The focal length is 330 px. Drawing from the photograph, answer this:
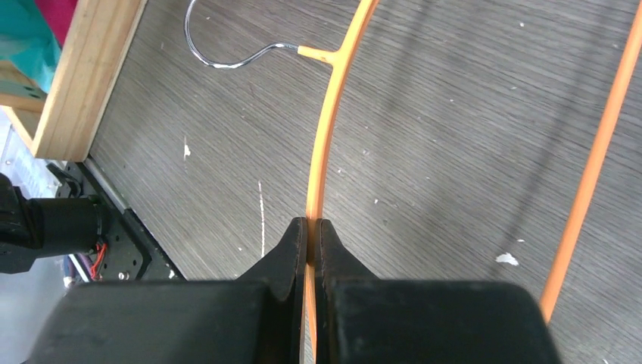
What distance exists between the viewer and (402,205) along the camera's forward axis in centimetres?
21.1

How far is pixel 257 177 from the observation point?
272 millimetres

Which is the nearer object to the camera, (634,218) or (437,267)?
(634,218)

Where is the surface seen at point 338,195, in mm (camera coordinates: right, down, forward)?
(15, 7, 235)

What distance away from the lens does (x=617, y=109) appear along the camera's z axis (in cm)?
15.9

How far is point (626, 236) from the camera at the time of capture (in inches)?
6.15

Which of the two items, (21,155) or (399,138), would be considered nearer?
(399,138)

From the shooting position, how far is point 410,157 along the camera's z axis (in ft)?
0.688

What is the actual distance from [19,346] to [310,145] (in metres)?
0.581

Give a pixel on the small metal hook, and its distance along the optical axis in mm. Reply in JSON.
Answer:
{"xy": [226, 66], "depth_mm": 293}

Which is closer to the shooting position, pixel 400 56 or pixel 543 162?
pixel 543 162

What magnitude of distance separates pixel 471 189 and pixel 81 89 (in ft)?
1.333

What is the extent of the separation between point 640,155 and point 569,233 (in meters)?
0.047

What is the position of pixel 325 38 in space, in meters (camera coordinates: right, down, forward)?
(0.006, -0.110, 0.244)

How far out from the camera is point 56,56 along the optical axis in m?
0.408

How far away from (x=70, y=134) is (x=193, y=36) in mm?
199

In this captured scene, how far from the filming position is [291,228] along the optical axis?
0.127 meters

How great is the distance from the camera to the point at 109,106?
390 mm
